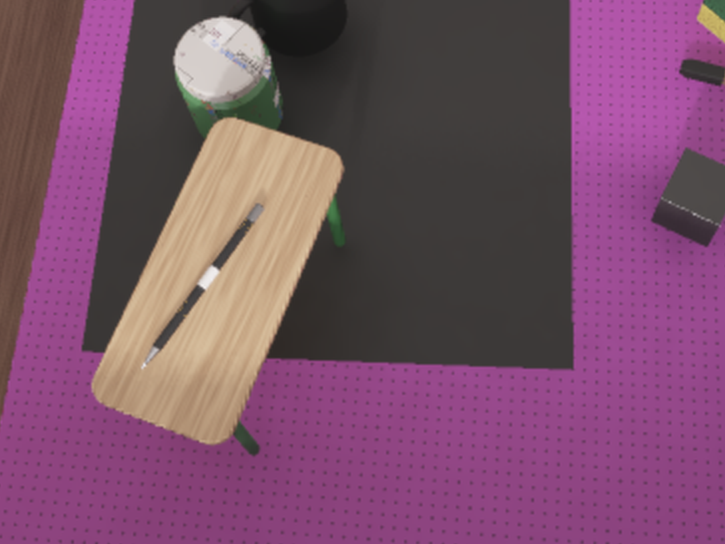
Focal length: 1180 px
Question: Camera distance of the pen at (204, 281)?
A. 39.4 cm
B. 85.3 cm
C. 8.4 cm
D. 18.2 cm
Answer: B. 85.3 cm

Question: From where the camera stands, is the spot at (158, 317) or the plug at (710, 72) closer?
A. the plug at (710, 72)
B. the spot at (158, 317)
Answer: B. the spot at (158, 317)

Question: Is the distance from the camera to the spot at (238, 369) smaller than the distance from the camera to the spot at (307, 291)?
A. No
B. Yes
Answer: B. Yes

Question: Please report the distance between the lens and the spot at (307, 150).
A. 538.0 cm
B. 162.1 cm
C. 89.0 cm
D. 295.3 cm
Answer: C. 89.0 cm

